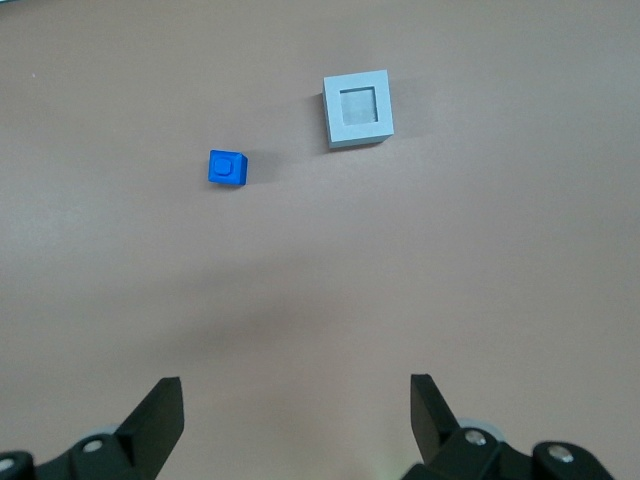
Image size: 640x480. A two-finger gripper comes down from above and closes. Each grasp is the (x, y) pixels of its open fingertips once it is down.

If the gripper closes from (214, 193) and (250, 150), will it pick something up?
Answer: Yes

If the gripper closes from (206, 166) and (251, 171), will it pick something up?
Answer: Yes

